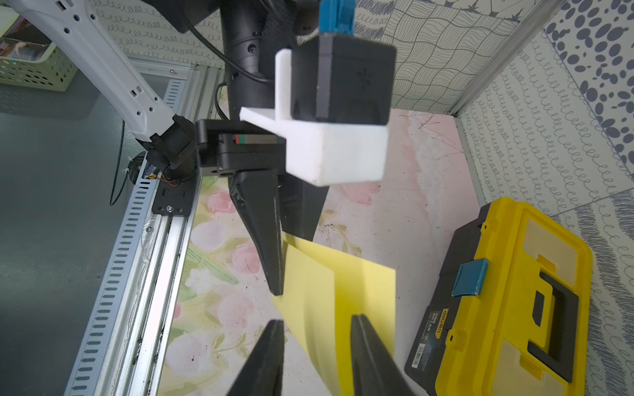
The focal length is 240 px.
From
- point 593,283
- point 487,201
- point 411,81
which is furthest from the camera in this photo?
point 411,81

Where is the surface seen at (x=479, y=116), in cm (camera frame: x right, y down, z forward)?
(48.2, -22.7, 72.2)

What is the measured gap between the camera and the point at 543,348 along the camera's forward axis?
0.36 m

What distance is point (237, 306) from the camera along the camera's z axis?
46.5 centimetres

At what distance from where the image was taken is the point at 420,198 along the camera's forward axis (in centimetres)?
63.5

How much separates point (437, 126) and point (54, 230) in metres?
0.95

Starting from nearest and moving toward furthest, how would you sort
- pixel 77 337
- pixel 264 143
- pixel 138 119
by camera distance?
pixel 264 143 → pixel 138 119 → pixel 77 337

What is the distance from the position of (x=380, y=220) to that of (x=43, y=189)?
2.300 feet

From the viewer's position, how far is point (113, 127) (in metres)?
0.55

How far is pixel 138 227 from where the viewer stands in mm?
483

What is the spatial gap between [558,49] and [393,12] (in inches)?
14.29

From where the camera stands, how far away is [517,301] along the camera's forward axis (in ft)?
1.23

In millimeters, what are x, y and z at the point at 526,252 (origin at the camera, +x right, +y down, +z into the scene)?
(350, 84, 413)

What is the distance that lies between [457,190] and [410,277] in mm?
279

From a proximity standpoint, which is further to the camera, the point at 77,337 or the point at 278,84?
the point at 77,337

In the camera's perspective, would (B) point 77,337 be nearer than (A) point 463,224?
Yes

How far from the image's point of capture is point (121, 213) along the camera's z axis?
0.49m

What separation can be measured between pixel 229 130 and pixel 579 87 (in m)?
0.69

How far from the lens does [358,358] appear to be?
0.278 ft

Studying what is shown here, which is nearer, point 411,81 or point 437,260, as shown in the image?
point 437,260

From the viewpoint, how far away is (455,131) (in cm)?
75.2

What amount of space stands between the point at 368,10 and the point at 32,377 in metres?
0.87

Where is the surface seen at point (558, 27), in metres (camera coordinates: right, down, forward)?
(0.525, -0.347, 0.525)
